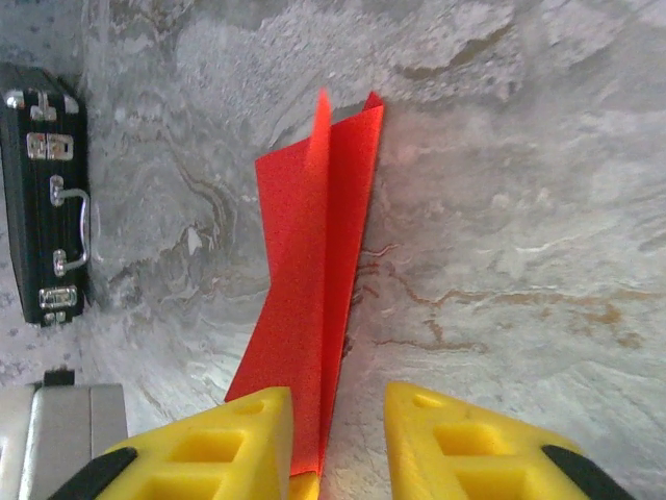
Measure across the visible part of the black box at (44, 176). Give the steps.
Physical size ≈ 32.6 cm
Edge pixels: (40, 69), (50, 324)
Size in the image = sqrt((50 - 40)^2 + (324 - 69)^2) = 255 px
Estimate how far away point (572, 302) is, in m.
0.104
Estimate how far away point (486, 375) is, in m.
0.125
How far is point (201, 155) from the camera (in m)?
0.253
